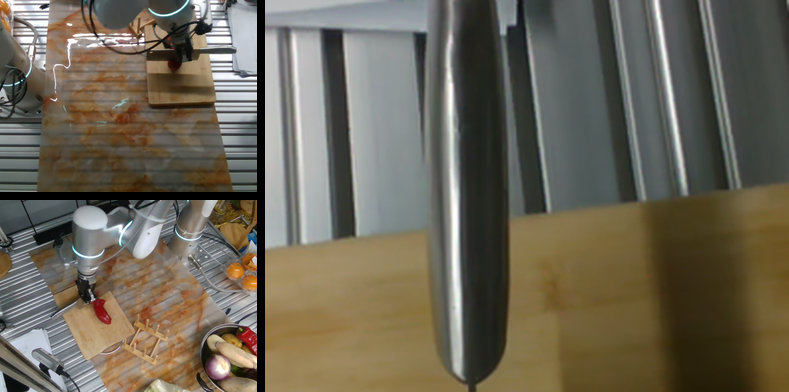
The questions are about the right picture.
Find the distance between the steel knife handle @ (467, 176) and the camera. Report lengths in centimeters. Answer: It's roughly 17 cm from the lens.
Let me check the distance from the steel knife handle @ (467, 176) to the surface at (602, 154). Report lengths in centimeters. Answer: About 22 cm, straight-line.
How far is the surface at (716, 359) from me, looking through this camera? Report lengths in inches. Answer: Estimated at 13 in.
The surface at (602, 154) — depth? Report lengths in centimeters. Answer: The depth is 38 cm.
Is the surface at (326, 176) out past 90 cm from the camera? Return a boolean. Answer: False
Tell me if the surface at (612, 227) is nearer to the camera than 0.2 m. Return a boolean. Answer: False
